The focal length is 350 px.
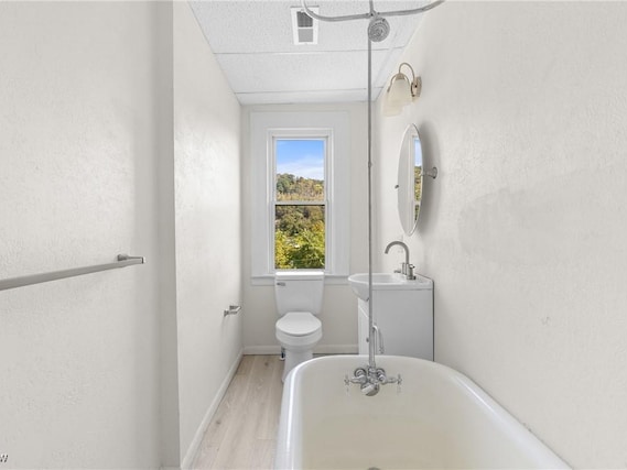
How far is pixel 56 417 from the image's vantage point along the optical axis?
898 mm

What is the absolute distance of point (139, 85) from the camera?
1.39 metres

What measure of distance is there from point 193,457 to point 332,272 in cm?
184

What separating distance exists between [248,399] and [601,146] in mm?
2281

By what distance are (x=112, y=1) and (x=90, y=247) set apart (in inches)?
33.9

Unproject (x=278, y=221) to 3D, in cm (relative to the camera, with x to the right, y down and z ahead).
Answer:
(-33, -12, 327)

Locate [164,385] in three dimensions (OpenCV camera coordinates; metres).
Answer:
(-0.68, 0.68, 1.56)

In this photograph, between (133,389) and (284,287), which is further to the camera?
(284,287)

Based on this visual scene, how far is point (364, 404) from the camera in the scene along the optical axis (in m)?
1.54

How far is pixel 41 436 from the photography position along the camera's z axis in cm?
84

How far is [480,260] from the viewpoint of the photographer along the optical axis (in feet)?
4.35

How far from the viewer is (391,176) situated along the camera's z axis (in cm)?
258

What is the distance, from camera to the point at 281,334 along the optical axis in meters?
2.52

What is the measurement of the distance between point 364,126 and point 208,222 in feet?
5.77

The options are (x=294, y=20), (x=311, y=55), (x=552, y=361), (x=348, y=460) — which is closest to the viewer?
(x=552, y=361)

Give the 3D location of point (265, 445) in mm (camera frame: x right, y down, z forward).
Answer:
(-261, 1121, 1854)

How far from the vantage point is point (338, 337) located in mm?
3197

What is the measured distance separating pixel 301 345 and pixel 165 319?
114 centimetres

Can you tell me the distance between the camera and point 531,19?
103 cm

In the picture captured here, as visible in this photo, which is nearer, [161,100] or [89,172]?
[89,172]

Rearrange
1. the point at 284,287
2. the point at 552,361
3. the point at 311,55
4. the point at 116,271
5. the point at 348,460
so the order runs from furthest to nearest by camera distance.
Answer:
the point at 284,287, the point at 311,55, the point at 348,460, the point at 116,271, the point at 552,361

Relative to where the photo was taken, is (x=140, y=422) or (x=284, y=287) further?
(x=284, y=287)

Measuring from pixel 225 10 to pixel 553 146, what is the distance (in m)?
1.66
